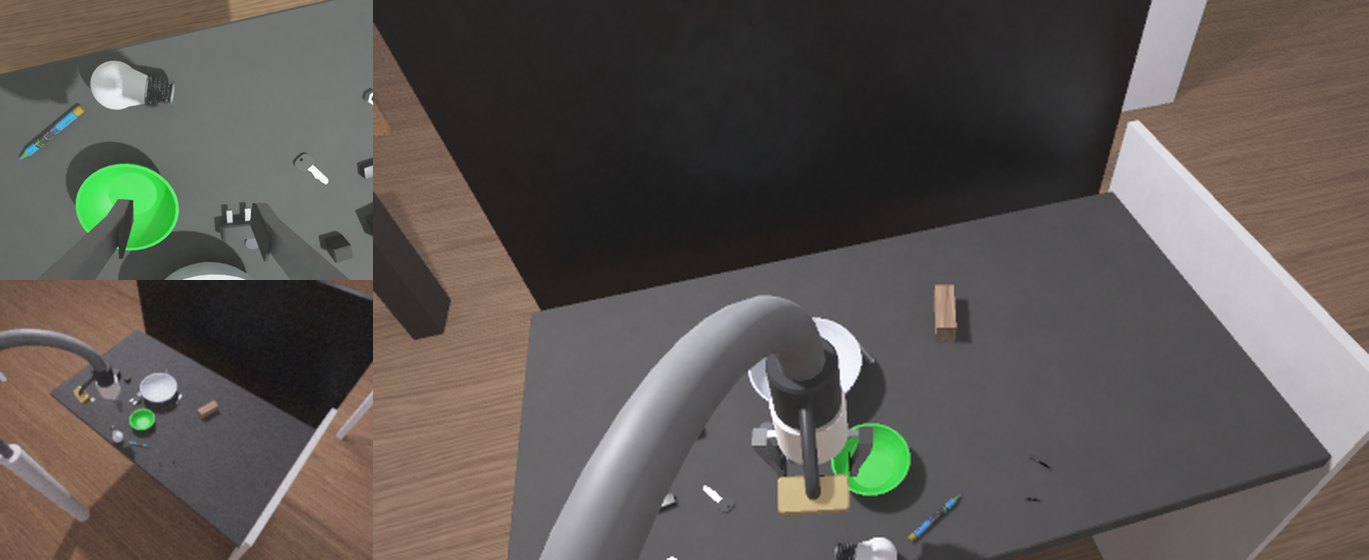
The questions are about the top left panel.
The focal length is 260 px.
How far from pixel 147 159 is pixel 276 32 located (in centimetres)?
18.6

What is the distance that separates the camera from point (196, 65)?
261 mm

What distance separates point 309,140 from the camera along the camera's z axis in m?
0.293

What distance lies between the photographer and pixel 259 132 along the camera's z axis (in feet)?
0.944

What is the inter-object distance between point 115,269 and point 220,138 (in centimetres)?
22.5

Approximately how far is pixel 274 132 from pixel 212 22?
939 mm

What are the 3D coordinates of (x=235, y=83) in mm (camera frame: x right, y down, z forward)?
(51, -58, 268)

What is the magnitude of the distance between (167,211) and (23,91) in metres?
0.196

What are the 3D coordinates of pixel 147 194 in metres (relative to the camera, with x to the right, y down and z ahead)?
(-0.045, 0.064, 0.306)

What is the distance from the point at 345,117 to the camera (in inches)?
11.19

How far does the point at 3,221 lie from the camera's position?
1.043ft

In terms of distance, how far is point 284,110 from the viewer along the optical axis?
0.917 feet

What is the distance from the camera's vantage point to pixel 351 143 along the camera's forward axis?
296 millimetres

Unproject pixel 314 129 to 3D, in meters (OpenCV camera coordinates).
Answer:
(0.142, -0.012, 0.288)

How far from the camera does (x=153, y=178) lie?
0.294 metres

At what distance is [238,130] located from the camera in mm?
286

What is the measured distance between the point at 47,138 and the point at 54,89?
0.052m
